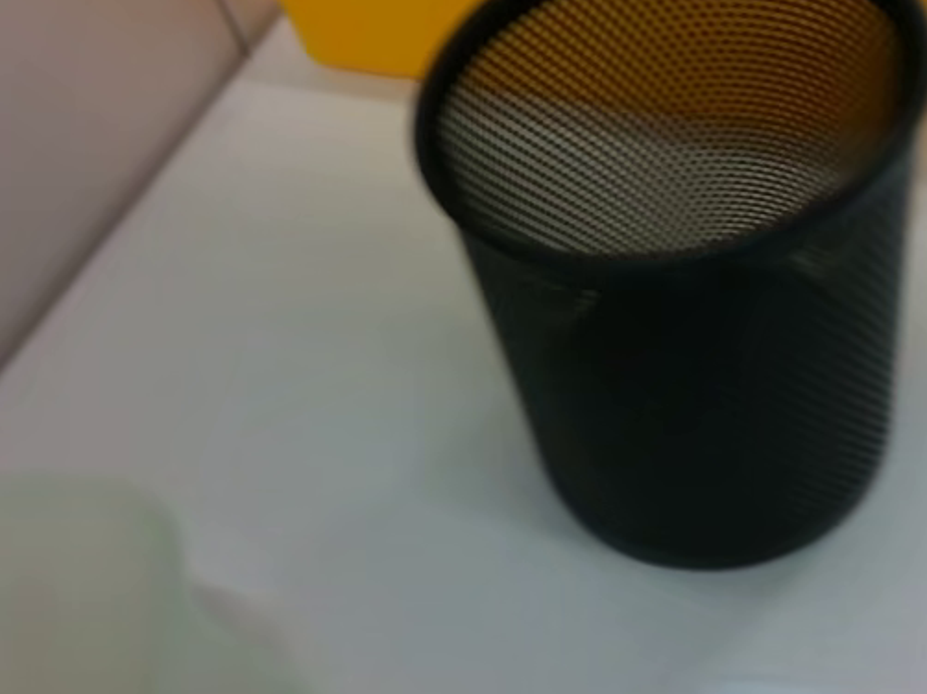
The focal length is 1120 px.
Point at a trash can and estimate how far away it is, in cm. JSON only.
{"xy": [665, 126], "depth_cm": 23.8}
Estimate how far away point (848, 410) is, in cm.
20.8
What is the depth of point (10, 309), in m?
0.330
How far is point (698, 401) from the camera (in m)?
0.188
